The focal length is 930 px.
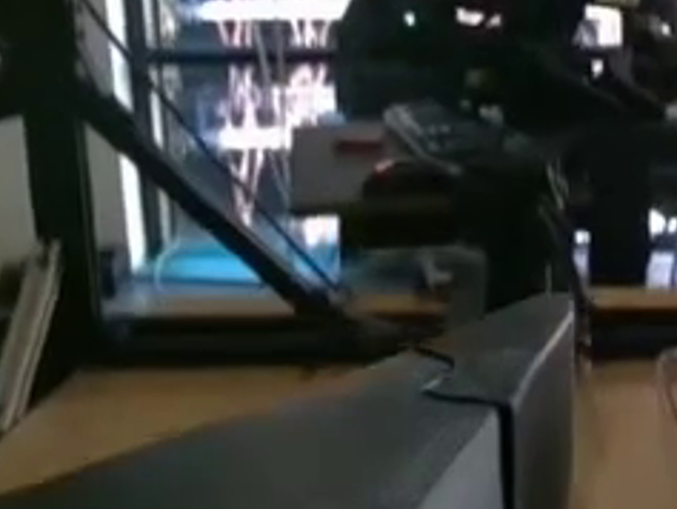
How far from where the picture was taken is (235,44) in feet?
12.171

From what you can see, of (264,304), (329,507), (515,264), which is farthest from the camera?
(264,304)

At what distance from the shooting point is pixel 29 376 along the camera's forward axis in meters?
0.769

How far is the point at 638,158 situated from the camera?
1052 mm

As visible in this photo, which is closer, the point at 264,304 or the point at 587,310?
the point at 587,310

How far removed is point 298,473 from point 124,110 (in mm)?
740

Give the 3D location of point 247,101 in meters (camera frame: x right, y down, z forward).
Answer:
(-0.341, -0.607, 3.794)

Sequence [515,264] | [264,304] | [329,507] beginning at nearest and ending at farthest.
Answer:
[329,507], [515,264], [264,304]

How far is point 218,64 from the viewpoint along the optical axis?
3.765 m

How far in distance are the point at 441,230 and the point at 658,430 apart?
47.7 centimetres

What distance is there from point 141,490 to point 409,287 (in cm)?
87.7

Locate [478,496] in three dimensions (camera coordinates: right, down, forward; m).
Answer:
(0.010, 0.017, 0.066)

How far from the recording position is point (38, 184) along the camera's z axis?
31.12 inches

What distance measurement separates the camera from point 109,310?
2.838 ft

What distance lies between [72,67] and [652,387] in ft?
1.672

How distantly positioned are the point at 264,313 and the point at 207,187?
0.455 feet

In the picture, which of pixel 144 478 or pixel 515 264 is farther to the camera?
pixel 515 264

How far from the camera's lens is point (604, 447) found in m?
0.612

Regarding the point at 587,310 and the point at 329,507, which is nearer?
the point at 329,507

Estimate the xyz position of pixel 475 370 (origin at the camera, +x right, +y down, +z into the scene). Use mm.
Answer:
(13, 11, 85)

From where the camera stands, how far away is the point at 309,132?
4.906ft

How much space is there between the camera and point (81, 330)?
820mm

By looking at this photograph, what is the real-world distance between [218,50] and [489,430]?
12.400 ft
